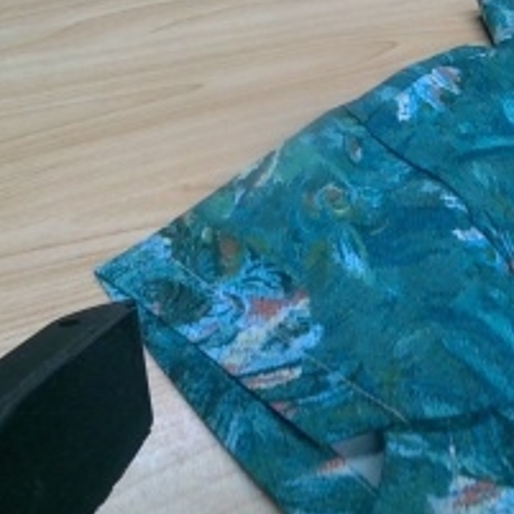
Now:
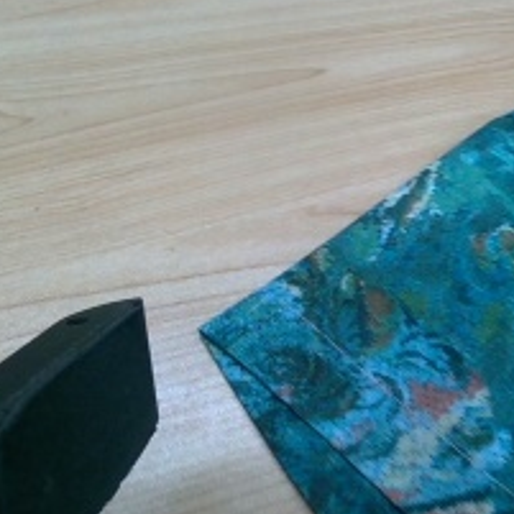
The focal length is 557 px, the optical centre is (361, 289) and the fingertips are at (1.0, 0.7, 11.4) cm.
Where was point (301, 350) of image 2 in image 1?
[169, 280]
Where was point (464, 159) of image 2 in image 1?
[302, 140]
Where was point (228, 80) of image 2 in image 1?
[125, 97]
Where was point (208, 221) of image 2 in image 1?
[105, 199]
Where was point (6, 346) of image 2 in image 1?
out of view
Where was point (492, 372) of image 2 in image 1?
[313, 286]
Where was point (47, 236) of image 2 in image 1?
out of view
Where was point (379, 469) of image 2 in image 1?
[222, 352]
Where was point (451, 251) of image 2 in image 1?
[288, 207]
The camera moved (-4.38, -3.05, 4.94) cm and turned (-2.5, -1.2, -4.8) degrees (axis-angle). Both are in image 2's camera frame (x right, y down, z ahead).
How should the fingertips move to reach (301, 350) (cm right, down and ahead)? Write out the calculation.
Match in image 1: (169, 280)
Lens distortion: small
Corrected for the turn = (169, 280) rotated by (2.5, 1.2, 4.8) degrees = (184, 240)
Disparity in x = 184 − 301 = -117 px
Pixels from centre = 184 − 361 = -177 px
Depth = (focal length × move right − pixels from centre × move ahead) ÷ disparity = (557 × (-4.38) − (-177) × 4.94) ÷ (-117) = (-2439.66 − (-874.38)) ÷ (-117) = -1565.28 ÷ (-117) = 13.4 cm
Right of the camera = (x − centre x) × depth ÷ focal length = (301 − 361) × 13.4 ÷ 557 = -1.4 cm
Down from the camera = (y − centre y) × depth ÷ focal length = (350 − 289) × 13.4 ÷ 557 = 1.5 cm
Offset = (right, down, depth) − fingertips = (-1.4, 1.5, 13.4) − (1.0, 0.7, 11.4) = (-2.4, 0.8, 2.0) cm
Would the fingertips close on that exact spot? no
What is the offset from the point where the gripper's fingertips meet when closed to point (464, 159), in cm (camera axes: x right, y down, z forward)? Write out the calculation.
Match in image 1: (302, 140)
Lens distortion: small
Corrected for the turn = (302, 140) rotated by (2.5, 1.2, 4.8) degrees = (327, 110)
Disparity in x = 327 − 464 = -137 px
Pixels from centre = 327 − 361 = -34 px
Depth = (focal length × move right − pixels from centre × move ahead) ÷ disparity = (557 × (-4.38) − (-34) × 4.94) ÷ (-137) = (-2439.66 − (-167.96)) ÷ (-137) = -2271.7 ÷ (-137) = 16.6 cm
Right of the camera = (x − centre x) × depth ÷ focal length = (464 − 361) × 16.6 ÷ 557 = 3.1 cm
Down from the camera = (y − centre y) × depth ÷ focal length = (159 − 289) × 16.6 ÷ 557 = -3.9 cm
Offset = (right, down, depth) − fingertips = (3.1, -3.9, 16.6) − (1.0, 0.7, 11.4) = (2.1, -4.6, 5.2) cm
Would the fingertips close on that exact spot? no
